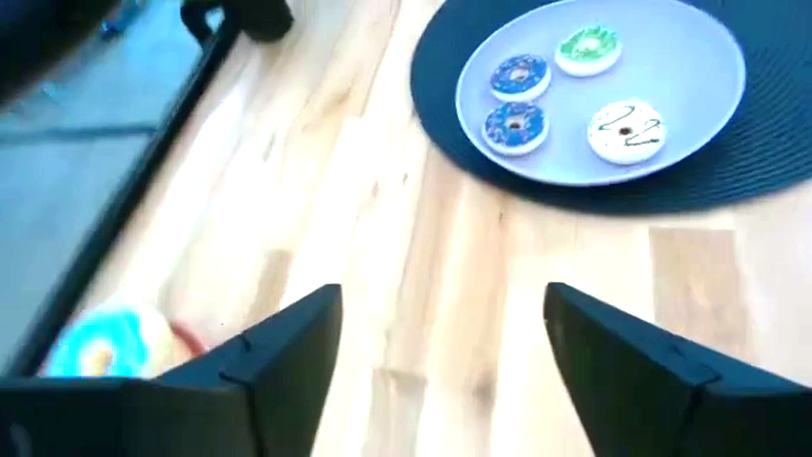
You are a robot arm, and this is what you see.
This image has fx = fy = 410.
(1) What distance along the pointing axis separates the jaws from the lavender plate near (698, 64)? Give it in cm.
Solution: 22.7 centimeters
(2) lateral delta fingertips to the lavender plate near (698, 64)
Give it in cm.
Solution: 20.1 centimeters right
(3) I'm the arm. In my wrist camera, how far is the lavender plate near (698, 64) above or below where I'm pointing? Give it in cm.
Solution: 7.0 centimeters up
